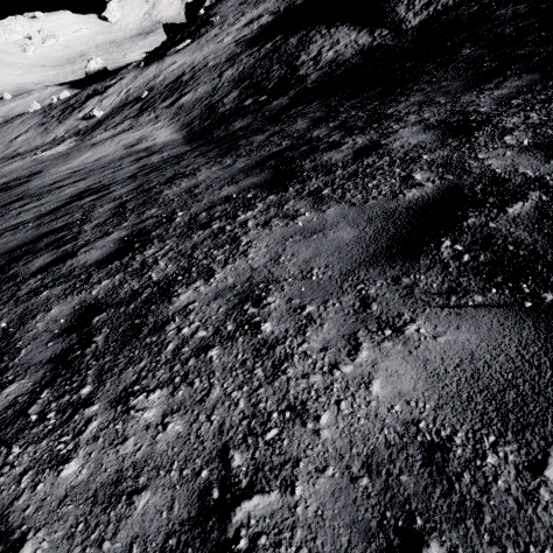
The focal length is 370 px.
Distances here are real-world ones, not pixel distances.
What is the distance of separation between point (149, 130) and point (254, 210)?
16.9 m

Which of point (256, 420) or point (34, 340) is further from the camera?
point (34, 340)

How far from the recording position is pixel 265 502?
1.27m

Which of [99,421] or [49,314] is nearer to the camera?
[99,421]

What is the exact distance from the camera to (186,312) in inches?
101

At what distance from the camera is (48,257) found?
4718 mm

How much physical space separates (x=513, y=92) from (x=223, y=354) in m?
5.73

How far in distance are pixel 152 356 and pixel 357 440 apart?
4.34 feet

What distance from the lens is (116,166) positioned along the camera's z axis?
1276cm

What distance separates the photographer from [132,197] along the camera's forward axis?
22.3 ft

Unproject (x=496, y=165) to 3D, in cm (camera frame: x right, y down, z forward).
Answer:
(185, -92, 348)

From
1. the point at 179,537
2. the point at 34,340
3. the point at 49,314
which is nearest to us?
the point at 179,537

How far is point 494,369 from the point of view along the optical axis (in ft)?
5.23

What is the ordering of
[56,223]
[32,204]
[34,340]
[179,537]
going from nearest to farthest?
[179,537]
[34,340]
[56,223]
[32,204]

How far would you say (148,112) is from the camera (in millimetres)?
22808

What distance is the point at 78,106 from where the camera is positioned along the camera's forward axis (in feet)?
108

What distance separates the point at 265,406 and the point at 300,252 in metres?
1.52

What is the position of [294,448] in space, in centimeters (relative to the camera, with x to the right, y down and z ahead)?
(7, 69, 144)

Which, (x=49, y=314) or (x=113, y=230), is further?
(x=113, y=230)

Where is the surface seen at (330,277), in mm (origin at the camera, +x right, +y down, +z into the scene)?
(348, 15, 2528)

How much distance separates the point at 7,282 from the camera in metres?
4.18

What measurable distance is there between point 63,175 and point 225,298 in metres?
13.9

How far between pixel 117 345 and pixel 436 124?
4.86 m
